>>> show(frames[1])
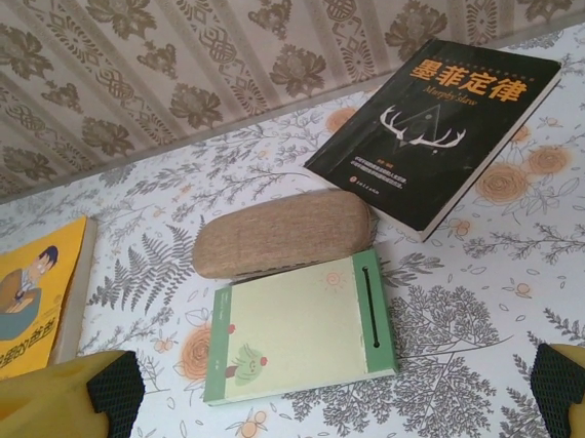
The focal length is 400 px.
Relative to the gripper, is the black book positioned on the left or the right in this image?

right

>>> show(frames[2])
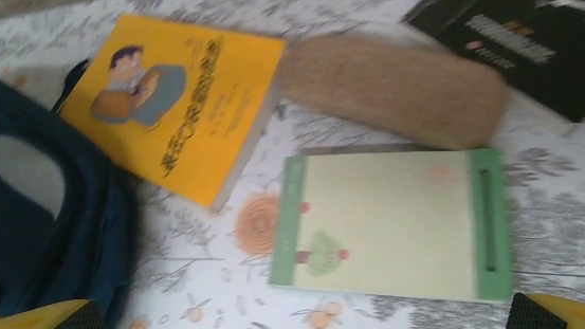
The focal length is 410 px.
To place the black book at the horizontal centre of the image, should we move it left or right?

left

